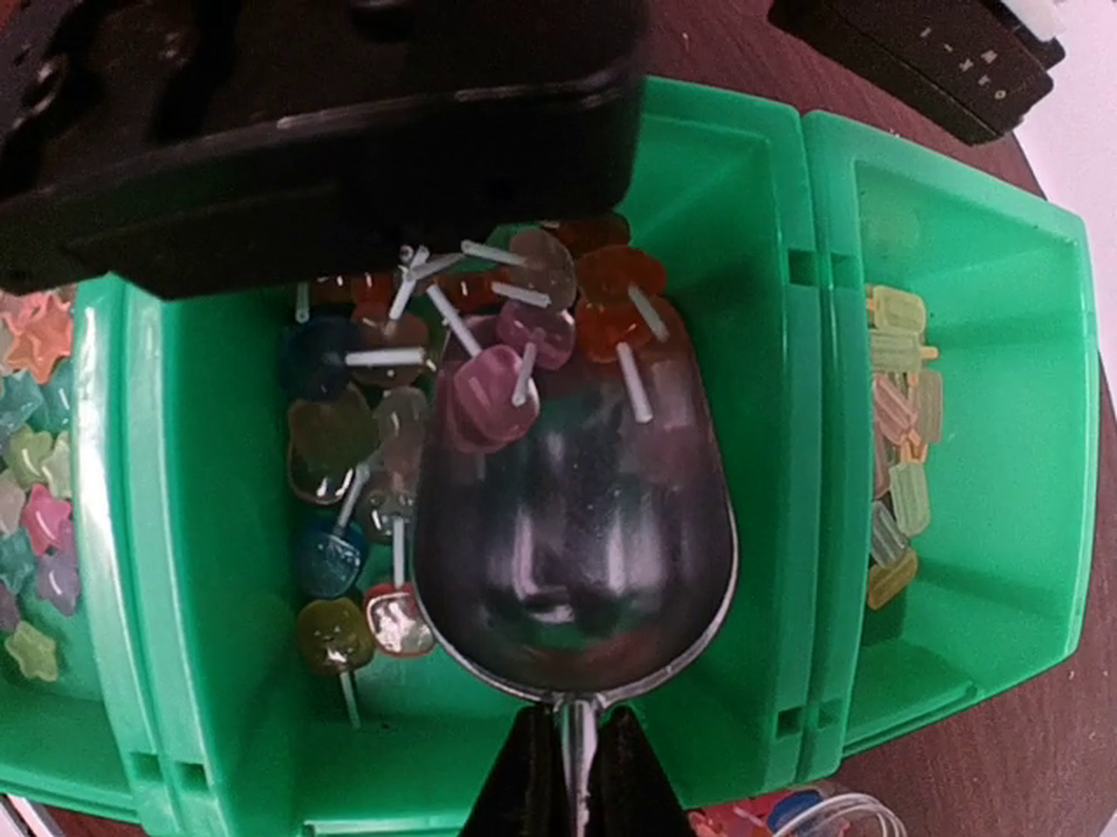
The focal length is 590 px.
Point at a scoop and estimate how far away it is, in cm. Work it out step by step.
Location: (576, 576)
Endpoints: (427, 615), (735, 573)
Size in pixels = √((735 - 427)² + (615 - 573)²) = 311 px
Actual size ≈ 5.5 cm
Distance = focal length · actual size / size in pixels = 590 · 5.5 / 311 = 10.4 cm
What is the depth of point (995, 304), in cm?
16.2
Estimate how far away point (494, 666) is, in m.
0.093
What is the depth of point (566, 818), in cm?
6.7
